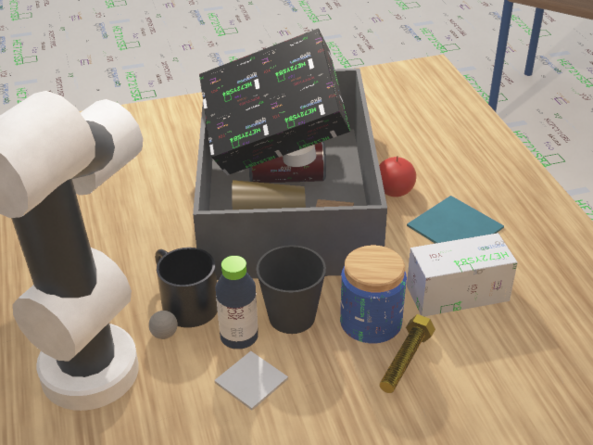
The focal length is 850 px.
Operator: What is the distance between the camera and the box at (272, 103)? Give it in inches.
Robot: 50.1 in
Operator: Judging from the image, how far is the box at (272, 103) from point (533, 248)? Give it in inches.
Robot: 17.4 in
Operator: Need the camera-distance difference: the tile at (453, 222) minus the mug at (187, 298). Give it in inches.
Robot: 7.6 in
